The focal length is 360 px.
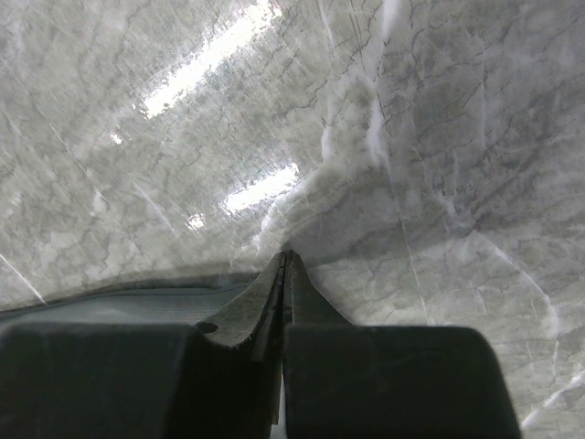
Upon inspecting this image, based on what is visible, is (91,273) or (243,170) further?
(91,273)

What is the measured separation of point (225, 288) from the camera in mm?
173

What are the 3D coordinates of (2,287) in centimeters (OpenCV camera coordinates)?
(-18.8, 4.4, 22.5)

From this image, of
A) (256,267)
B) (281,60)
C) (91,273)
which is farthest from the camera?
(91,273)

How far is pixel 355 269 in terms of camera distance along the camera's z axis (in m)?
0.146

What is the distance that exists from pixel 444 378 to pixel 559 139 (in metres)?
0.098

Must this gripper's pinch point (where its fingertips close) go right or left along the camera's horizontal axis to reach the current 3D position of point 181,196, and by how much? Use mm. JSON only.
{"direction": "left", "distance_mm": 42}

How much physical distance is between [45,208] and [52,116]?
0.054m

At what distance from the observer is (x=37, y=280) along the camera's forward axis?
20.9 cm

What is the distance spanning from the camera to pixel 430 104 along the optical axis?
0.333 feet

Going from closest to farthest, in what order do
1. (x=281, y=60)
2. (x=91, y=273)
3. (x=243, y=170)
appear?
(x=281, y=60) → (x=243, y=170) → (x=91, y=273)

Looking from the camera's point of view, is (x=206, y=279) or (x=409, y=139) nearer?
(x=409, y=139)

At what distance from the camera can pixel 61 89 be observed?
4.95 inches

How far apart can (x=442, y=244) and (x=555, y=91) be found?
0.191 ft

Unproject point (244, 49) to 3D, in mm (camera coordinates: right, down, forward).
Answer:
(-16, -49, 104)

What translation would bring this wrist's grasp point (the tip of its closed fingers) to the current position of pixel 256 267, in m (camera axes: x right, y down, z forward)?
(-0.014, 0.004, 0.010)

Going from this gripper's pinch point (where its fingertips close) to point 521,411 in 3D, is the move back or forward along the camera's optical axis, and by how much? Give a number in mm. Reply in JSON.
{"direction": "forward", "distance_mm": 30}

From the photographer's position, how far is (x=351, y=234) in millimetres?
136

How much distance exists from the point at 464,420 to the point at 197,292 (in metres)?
0.165

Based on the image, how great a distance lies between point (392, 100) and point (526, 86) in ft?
0.112

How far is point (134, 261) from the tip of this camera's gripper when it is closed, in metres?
0.081

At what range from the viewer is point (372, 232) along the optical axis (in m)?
0.133

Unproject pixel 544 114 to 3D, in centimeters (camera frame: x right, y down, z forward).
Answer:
(6.6, -2.8, 9.6)

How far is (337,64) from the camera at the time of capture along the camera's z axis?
0.100 metres

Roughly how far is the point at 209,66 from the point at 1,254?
182 mm

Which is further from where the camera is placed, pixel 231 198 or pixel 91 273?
pixel 91 273

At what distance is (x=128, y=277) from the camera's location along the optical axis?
0.186 metres
